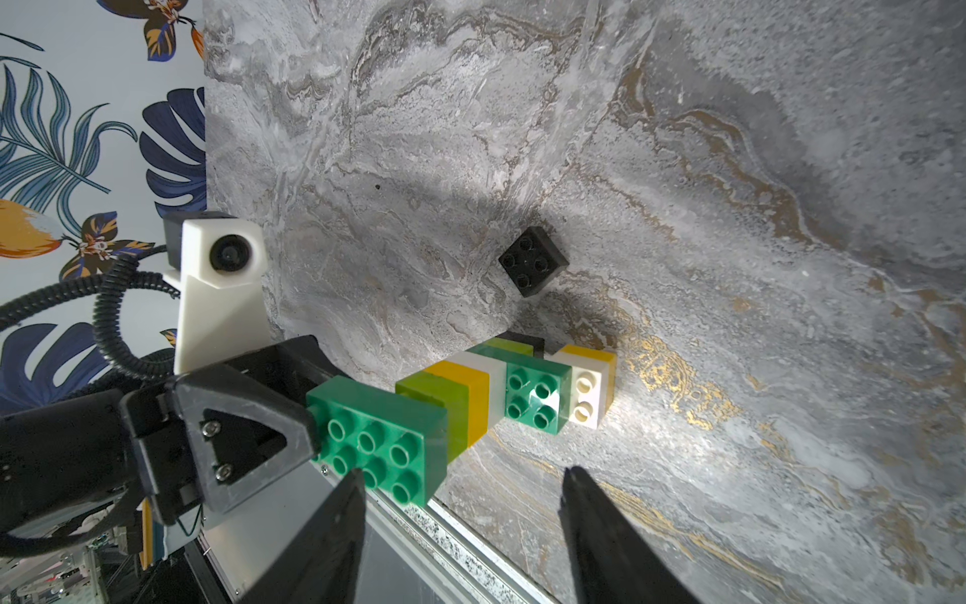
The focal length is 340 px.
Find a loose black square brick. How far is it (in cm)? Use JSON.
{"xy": [534, 260], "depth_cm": 21.6}
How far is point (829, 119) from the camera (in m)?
0.152
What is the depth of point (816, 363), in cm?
16.2
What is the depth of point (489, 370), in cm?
18.2
